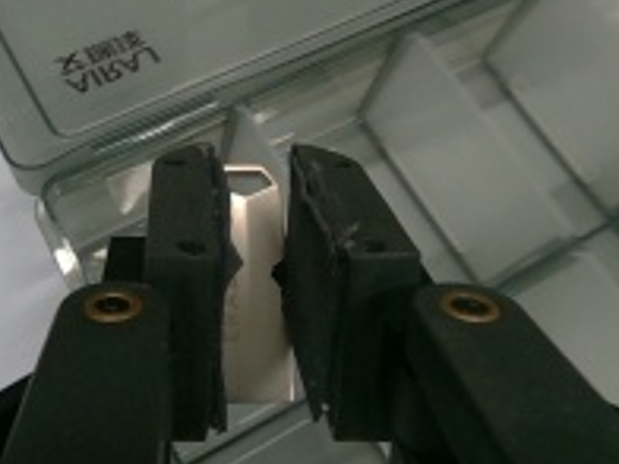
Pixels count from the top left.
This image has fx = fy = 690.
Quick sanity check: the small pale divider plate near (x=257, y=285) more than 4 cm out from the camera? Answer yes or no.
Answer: Yes
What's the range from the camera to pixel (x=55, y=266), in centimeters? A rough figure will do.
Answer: 17
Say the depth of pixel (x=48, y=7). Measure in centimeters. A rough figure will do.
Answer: 19
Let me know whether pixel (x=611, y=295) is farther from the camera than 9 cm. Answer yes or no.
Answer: Yes
